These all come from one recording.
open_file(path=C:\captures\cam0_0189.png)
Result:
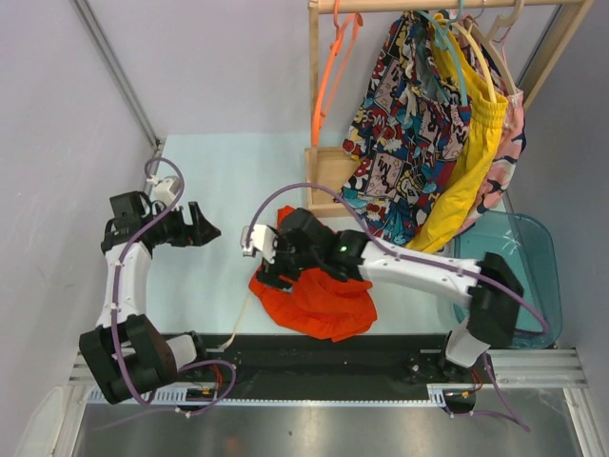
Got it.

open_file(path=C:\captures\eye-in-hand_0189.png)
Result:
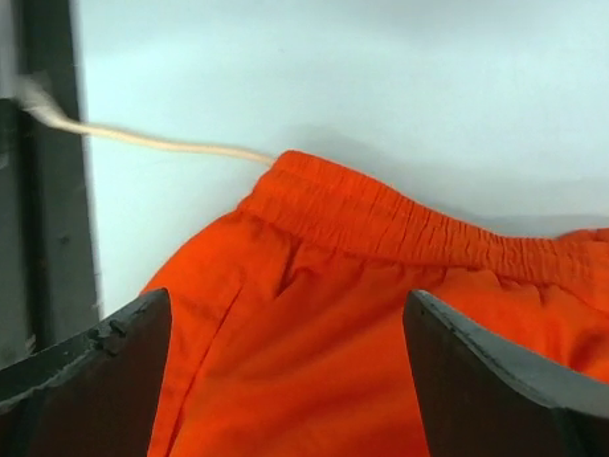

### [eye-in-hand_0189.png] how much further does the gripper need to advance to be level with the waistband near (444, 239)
around 0.097 metres

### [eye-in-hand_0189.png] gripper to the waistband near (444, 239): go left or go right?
right

